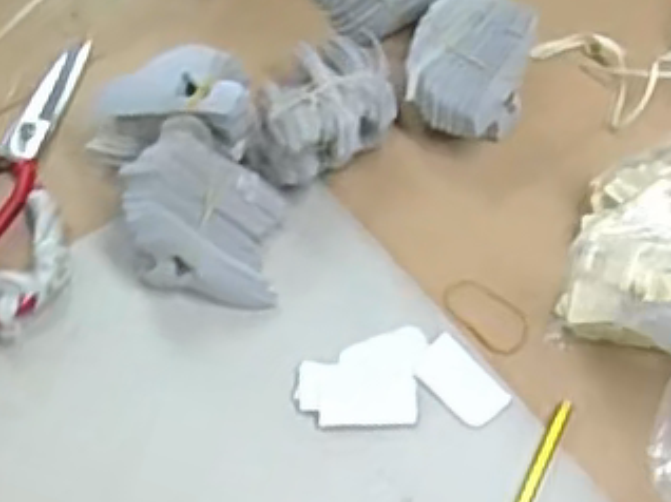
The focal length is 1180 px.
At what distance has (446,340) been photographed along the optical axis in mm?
668

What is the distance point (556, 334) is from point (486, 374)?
4.7cm

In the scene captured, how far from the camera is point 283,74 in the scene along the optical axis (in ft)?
2.514

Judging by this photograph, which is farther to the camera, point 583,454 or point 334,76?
point 334,76

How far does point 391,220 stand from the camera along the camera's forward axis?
0.713 meters

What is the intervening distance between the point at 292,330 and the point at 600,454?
7.10 inches

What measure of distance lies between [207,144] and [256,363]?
0.424 feet

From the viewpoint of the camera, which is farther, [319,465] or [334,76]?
[334,76]

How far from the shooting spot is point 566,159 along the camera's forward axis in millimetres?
731

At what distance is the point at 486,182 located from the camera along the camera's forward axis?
28.72 inches

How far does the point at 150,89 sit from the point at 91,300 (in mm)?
127

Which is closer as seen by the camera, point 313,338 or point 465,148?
point 313,338

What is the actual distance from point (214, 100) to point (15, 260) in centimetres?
14.9

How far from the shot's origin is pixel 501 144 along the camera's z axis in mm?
739

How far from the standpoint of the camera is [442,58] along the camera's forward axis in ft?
2.287

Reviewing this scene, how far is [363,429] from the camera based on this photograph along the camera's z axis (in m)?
0.645

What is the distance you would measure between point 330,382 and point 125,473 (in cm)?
12.1

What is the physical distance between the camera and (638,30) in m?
0.753

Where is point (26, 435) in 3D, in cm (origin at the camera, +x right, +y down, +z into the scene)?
(-16.9, 10.1, 64.7)

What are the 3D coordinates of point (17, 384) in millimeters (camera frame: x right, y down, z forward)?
(-177, 75, 660)

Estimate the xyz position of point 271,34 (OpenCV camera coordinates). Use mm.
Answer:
(-42, -141, 772)
